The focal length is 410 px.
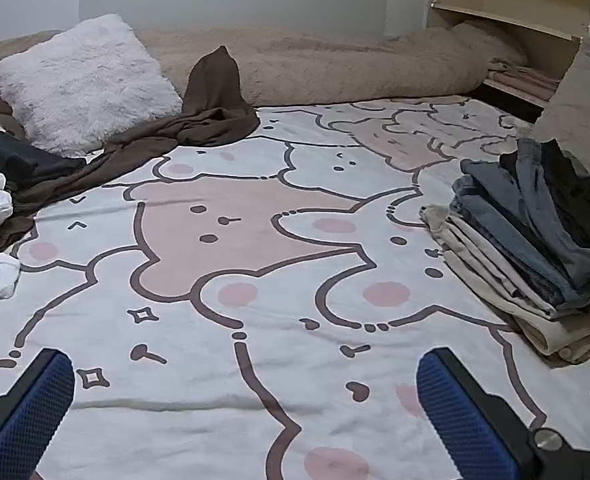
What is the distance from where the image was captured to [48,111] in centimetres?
72.0

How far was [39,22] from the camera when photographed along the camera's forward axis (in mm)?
986

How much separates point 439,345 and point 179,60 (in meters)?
0.961

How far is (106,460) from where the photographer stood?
0.260m

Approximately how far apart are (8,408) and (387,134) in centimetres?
104.1

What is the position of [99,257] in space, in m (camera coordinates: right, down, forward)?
(-0.254, 0.024, 0.495)

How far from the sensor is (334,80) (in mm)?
1200

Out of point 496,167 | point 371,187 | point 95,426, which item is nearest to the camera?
point 95,426

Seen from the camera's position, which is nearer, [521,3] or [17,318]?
[17,318]

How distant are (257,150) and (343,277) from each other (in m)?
0.433

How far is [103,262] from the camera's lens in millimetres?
487

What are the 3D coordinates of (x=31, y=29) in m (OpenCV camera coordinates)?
(-0.821, -0.682, 0.985)

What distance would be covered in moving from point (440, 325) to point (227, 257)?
0.277m

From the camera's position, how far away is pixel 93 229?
0.546 m

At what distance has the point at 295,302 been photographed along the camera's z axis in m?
0.458

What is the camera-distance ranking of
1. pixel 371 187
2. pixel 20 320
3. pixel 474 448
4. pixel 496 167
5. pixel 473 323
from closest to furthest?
pixel 474 448 → pixel 20 320 → pixel 473 323 → pixel 496 167 → pixel 371 187

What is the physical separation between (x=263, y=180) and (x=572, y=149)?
3.007ft

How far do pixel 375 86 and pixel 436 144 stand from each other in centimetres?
40.0

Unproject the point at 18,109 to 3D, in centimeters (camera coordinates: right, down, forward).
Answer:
(-59.4, -28.8, 71.3)

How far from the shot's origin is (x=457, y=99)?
1375mm

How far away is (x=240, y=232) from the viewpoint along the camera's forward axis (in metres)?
0.573

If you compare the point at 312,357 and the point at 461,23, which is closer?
the point at 312,357

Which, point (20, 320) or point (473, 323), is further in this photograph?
point (473, 323)
